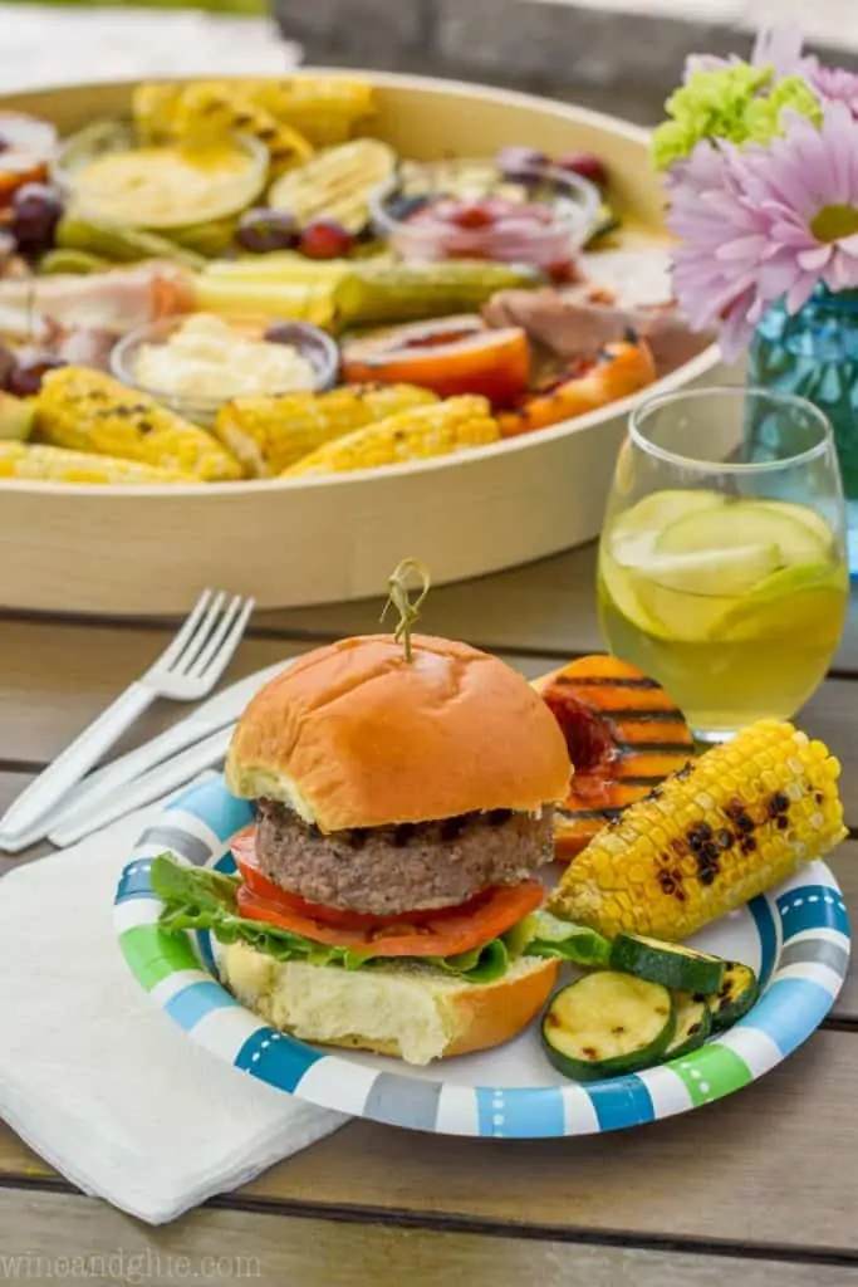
How far off is point (x=709, y=86) from whoever took this picture in millimeters?

1086

How far off is the burger patty from whoever took this picture in millimeters?

824

How far off is point (x=305, y=919) from whoever took this picture in millimeters?

839

How far off is the hamburger from whoever took this picture in millimeters?

823

